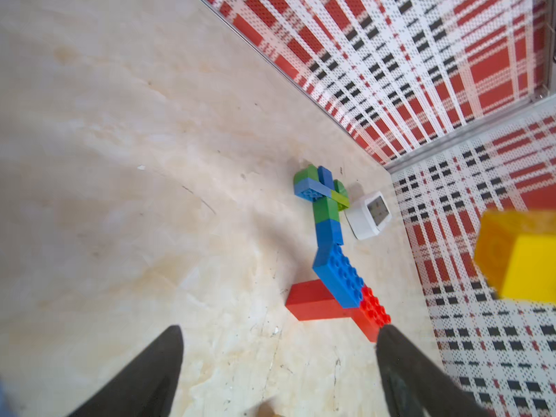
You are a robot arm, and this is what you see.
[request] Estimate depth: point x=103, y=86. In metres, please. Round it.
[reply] Looks like 0.23 m.
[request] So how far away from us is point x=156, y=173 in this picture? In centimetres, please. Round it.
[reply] 24 cm from the camera.
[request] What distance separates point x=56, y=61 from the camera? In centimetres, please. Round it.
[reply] The camera is 21 cm from point x=56, y=61.
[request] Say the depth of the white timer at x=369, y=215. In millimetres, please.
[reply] About 478 mm from the camera.
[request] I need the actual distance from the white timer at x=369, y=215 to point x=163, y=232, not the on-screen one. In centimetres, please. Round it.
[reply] I'd say 39 cm.
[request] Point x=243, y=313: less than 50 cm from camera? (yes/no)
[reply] yes
